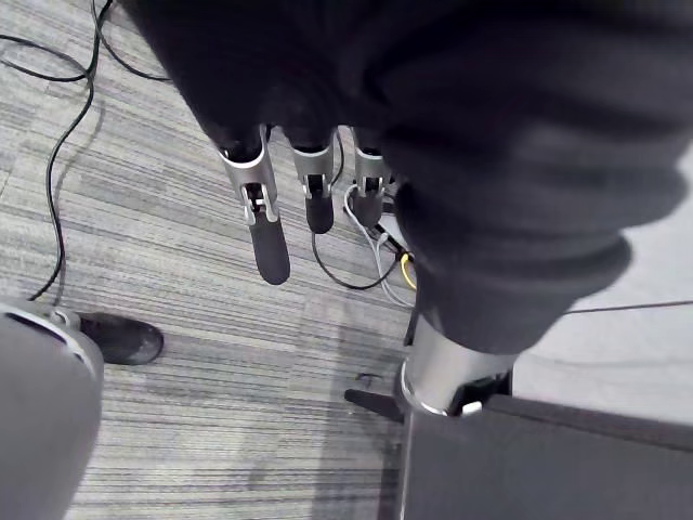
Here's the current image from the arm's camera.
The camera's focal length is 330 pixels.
Input: pixel (183, 371) further from lens than pixel (523, 244)
Write 1 for yes and 0 for no.
Output: 1
Input: Depth estimate for pixel (208, 457), please. (Unit: cm)
Output: Roughly 53.6 cm
Input: what is distance of pixel (583, 372) to the camera
(Unit: cm)
Output: Roughly 69.6 cm
Input: How far does pixel (402, 254) sit from pixel (183, 371) in cm?
Output: Roughly 50.4 cm
